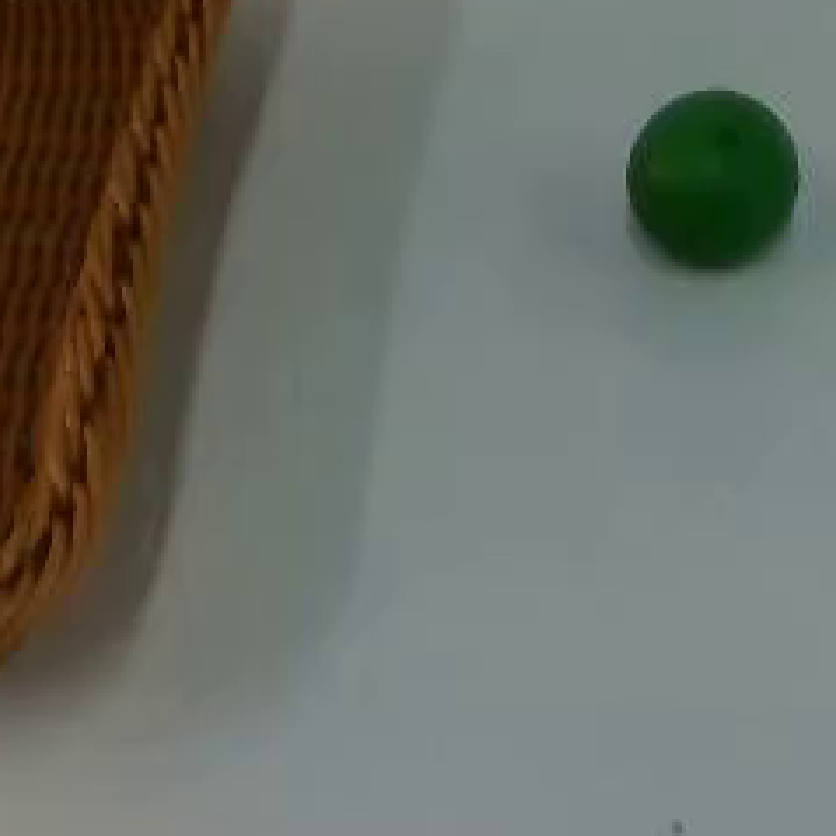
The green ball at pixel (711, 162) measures 4.4 cm across.
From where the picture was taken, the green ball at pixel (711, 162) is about 53.1 cm away.
